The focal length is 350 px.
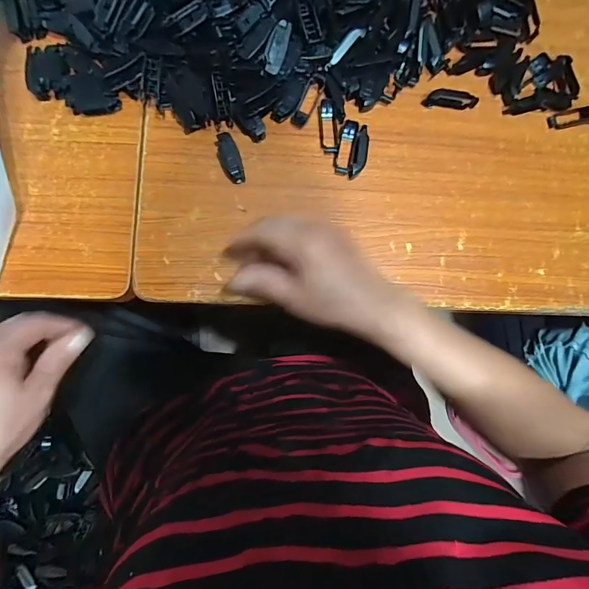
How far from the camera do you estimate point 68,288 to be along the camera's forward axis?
33.9cm

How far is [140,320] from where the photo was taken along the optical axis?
489 mm

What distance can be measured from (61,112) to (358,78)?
0.309 m

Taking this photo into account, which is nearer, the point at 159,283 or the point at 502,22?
the point at 159,283

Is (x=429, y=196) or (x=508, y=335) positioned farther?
(x=508, y=335)

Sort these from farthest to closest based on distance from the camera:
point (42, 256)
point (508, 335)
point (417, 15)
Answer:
point (508, 335)
point (417, 15)
point (42, 256)

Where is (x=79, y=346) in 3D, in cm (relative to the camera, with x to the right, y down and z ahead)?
(-18.8, 4.6, 30.7)

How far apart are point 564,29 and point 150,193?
1.665 feet

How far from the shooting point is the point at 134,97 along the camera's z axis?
14.20 inches

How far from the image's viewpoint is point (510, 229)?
38.4 centimetres

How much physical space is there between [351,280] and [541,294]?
23.5 cm

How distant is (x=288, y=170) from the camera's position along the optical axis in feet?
1.221

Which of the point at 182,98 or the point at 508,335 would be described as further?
the point at 508,335

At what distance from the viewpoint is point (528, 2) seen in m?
0.397

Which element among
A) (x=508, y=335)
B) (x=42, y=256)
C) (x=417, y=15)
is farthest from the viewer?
(x=508, y=335)

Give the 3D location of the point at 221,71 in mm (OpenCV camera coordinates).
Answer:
(-73, -222, 351)

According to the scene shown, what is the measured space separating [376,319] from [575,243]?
0.887 feet

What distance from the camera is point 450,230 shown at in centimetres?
37.6

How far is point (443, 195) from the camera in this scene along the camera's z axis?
37.8 cm

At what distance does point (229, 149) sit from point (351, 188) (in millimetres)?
131

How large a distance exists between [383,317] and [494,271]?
17.5cm

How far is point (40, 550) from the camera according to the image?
2.087 feet

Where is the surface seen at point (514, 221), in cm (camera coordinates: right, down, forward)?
(24.1, -8.0, 38.5)
